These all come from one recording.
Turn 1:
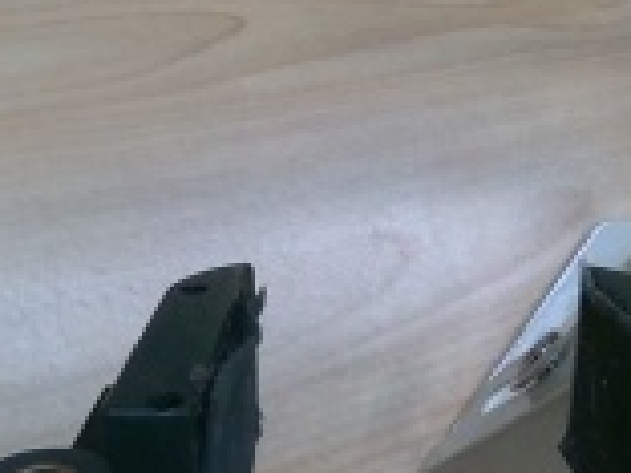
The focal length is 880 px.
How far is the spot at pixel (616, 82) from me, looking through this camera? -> The distance between the lens and the spot at pixel (616, 82) is 22.9 cm.
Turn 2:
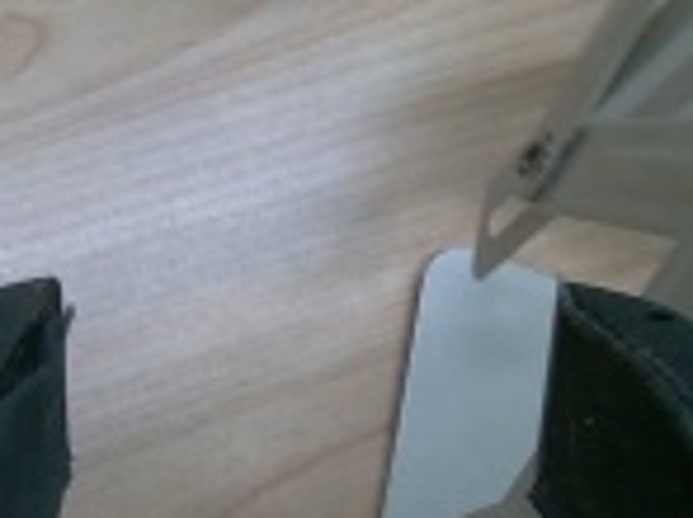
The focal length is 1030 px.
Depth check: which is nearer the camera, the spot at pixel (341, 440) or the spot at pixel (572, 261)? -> Of the spot at pixel (572, 261) and the spot at pixel (341, 440), the one nearer the lens is the spot at pixel (341, 440).
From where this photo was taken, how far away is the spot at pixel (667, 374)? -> In camera coordinates, the spot at pixel (667, 374) has a depth of 8.8 cm.
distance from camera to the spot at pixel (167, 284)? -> The depth of the spot at pixel (167, 284) is 18.1 cm.
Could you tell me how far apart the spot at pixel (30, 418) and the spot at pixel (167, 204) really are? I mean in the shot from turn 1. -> Measured in 3D, the distance from the spot at pixel (30, 418) to the spot at pixel (167, 204) is 5.1 cm.
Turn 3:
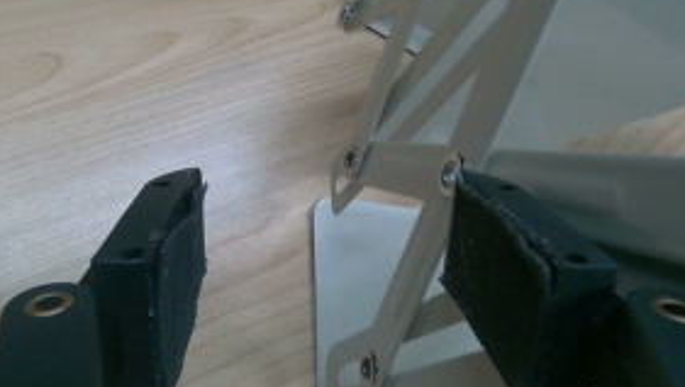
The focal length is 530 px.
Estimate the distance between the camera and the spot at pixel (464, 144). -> Along the camera's viewing axis, the spot at pixel (464, 144) is 11.5 cm out.
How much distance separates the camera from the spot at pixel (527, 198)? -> The distance from the camera to the spot at pixel (527, 198) is 9.2 cm.
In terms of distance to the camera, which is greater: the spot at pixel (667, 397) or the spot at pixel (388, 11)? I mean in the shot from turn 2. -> Comparing the spot at pixel (388, 11) and the spot at pixel (667, 397), the more distant object is the spot at pixel (388, 11).
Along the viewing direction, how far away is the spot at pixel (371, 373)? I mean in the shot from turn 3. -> From the look of it, the spot at pixel (371, 373) is 13.9 cm from the camera.
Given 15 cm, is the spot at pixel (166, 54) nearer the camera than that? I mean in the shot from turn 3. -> No
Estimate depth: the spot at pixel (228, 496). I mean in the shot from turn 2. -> In camera coordinates, the spot at pixel (228, 496) has a depth of 17.0 cm.
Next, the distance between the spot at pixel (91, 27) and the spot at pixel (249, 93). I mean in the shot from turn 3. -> The vector from the spot at pixel (91, 27) to the spot at pixel (249, 93) has a length of 7.1 cm.
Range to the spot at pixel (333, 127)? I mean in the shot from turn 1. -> Looking through the camera, the spot at pixel (333, 127) is about 20.1 cm away.
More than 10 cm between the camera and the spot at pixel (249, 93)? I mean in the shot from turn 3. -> Yes
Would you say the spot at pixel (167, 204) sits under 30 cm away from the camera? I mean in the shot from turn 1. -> Yes
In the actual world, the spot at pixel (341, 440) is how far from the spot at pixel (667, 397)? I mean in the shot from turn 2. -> The estimated distance from the spot at pixel (667, 397) to the spot at pixel (341, 440) is 10.2 cm.
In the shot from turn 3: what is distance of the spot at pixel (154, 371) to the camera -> The z-distance from the camera to the spot at pixel (154, 371) is 7.4 cm.
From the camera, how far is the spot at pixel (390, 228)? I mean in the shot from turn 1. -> The estimated depth of the spot at pixel (390, 228) from the camera is 19.3 cm.
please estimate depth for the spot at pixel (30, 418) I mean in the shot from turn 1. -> The range from the camera to the spot at pixel (30, 418) is 15.8 cm.
